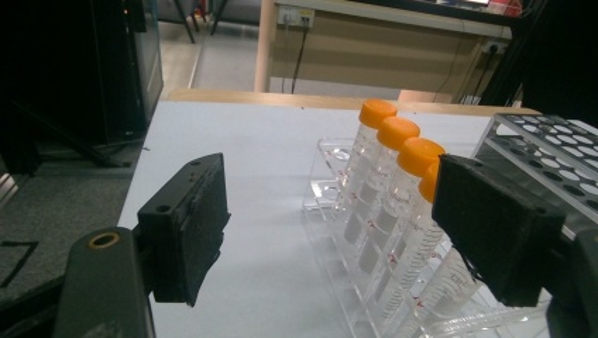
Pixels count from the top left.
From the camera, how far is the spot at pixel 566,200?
28.9 centimetres
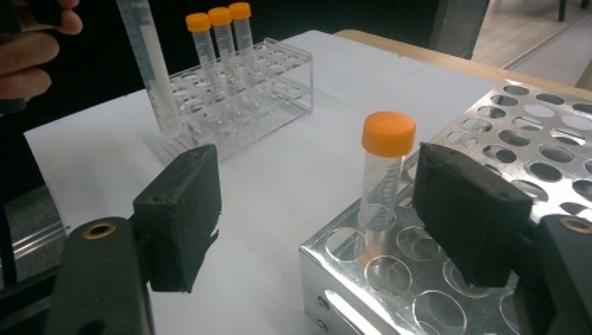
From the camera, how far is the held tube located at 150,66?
18.6 centimetres
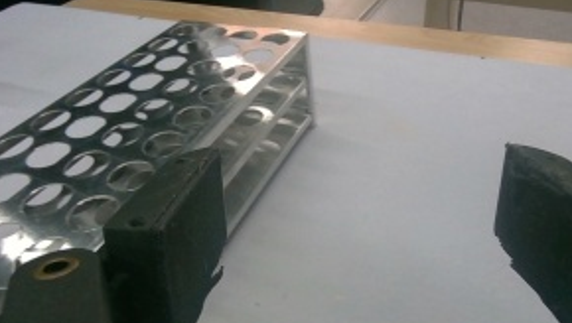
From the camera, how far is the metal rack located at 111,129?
22.1 centimetres
